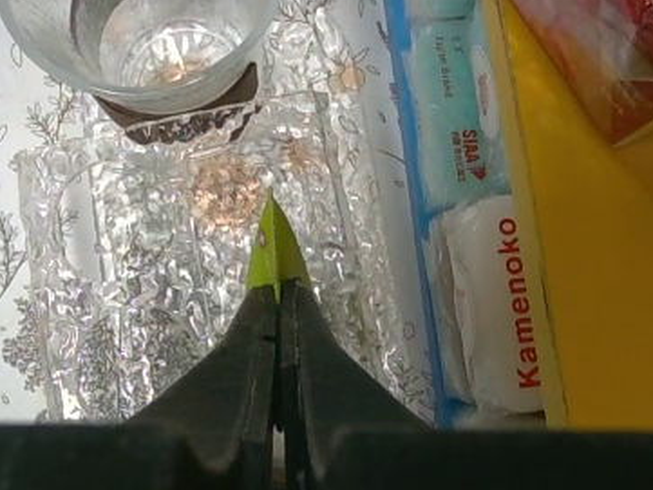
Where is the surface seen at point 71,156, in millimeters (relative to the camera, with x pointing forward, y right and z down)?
(296, -109, -38)

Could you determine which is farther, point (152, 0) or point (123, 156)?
point (123, 156)

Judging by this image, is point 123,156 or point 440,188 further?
point 123,156

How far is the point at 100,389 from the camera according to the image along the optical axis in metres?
0.285

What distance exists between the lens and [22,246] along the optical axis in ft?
0.954

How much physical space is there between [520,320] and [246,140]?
0.448ft

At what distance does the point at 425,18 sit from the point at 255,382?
0.213 m

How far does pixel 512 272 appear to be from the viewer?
0.231 meters

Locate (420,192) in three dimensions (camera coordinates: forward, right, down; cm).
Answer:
(28.6, 3.7, -2.1)

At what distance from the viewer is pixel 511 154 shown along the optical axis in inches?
6.58

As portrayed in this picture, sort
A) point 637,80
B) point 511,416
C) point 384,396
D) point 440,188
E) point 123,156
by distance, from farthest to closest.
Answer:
1. point 123,156
2. point 440,188
3. point 511,416
4. point 637,80
5. point 384,396

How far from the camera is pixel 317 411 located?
0.083 metres

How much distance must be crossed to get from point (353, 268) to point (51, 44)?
0.485 ft

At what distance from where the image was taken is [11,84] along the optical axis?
0.299m

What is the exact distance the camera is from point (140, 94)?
0.200m

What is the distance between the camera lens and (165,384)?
286 mm

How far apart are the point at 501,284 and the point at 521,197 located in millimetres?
71

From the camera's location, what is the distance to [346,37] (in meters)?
0.309

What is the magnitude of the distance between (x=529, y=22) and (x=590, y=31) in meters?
0.022

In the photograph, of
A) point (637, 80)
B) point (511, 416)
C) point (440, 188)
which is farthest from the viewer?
point (440, 188)

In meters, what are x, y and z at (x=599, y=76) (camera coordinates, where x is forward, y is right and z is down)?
(0.146, 0.056, -0.034)

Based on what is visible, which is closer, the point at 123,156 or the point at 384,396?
the point at 384,396

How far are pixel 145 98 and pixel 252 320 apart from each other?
0.347 feet
